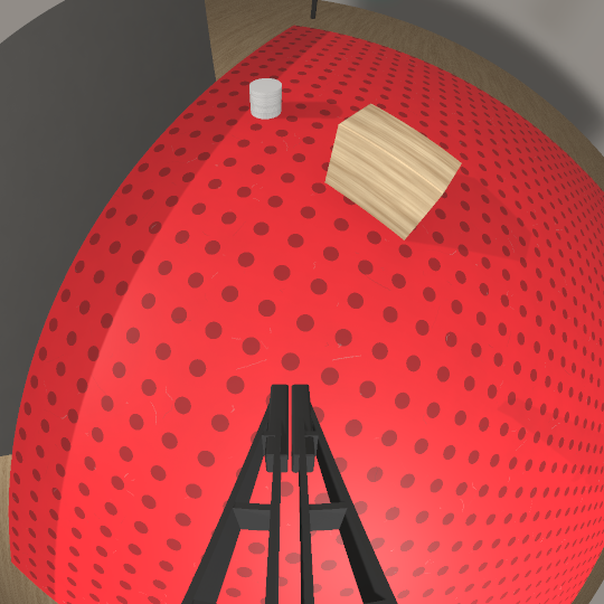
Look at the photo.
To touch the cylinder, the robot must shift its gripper 1.1 inches to the left, 7.7 inches up and 9.1 inches forward.
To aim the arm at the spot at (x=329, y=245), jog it 1.4 inches to the right and 1.3 inches up.
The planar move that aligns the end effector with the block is 3.0 inches to the right and 4.0 inches up.
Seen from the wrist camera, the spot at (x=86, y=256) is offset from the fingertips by 8.1 inches to the left.
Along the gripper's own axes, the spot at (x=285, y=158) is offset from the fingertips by 0.2 inches to the left, 4.6 inches up and 8.5 inches forward.
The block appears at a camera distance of 7.4 inches.
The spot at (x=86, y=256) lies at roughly 8.8 inches from the camera.
